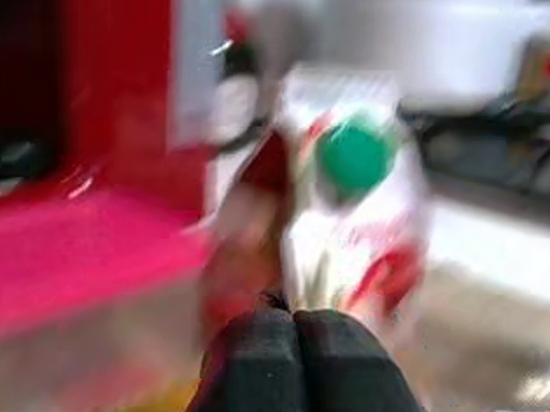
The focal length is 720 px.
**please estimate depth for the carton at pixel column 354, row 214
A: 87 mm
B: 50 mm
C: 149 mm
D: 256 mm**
D

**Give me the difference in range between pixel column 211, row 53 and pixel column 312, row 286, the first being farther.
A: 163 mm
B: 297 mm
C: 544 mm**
A

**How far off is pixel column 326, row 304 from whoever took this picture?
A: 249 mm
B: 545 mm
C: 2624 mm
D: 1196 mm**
A

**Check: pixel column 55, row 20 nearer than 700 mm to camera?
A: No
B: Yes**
B

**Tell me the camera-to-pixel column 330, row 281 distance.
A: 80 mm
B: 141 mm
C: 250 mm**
C

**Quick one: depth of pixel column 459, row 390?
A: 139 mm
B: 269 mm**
B

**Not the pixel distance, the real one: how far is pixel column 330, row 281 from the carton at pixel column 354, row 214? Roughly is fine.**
26 mm

